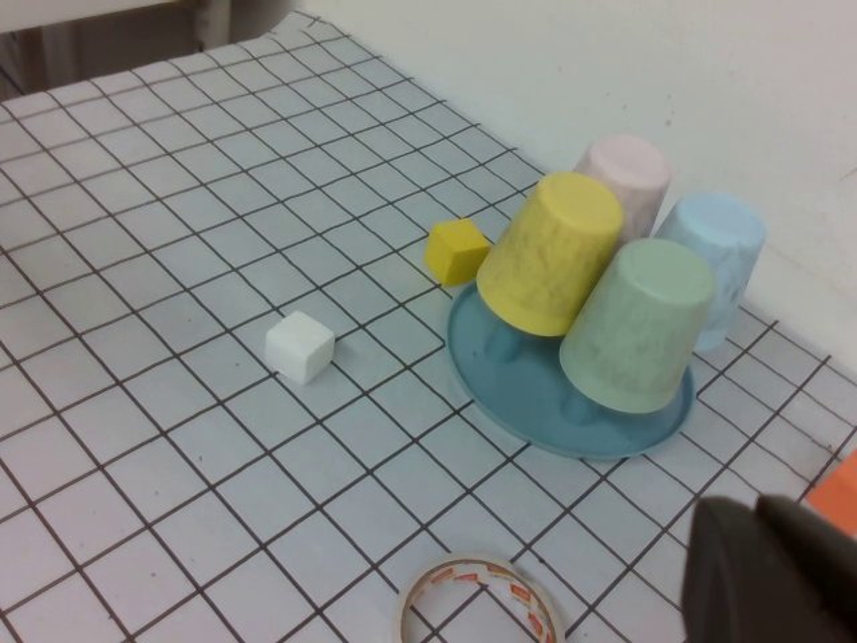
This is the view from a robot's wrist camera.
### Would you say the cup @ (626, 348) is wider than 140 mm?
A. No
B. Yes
A

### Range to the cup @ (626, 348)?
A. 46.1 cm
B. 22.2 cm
A

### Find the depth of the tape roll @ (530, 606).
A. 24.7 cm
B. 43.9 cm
B

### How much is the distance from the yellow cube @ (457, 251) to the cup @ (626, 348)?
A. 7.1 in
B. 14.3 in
A

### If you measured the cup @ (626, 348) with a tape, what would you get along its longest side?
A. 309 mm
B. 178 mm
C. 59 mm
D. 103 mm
D

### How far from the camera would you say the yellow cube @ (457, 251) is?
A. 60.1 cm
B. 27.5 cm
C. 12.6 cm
A

